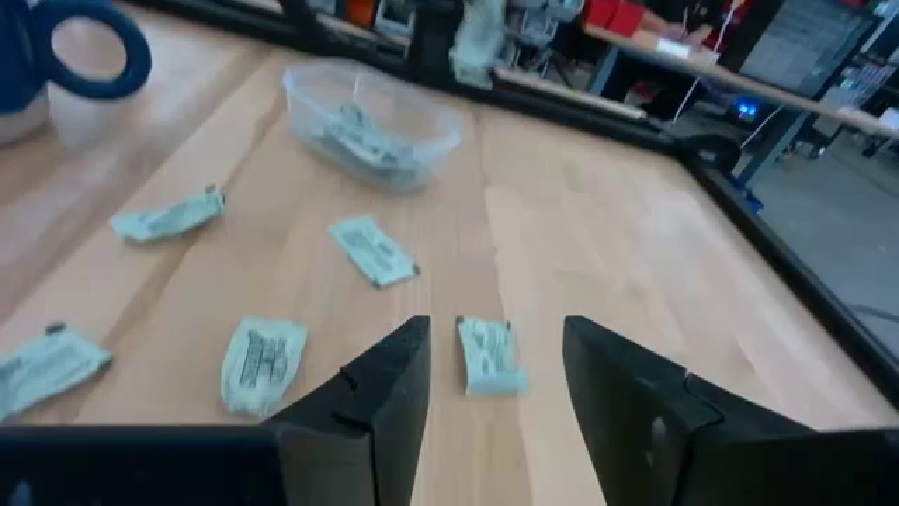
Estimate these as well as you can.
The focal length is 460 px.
Would a gripper entering from the right border of the photo reach the cup sooner than one entering from the left border?
no
If this photo were rotated 180 degrees, which side would the handle be on, right or left?
right
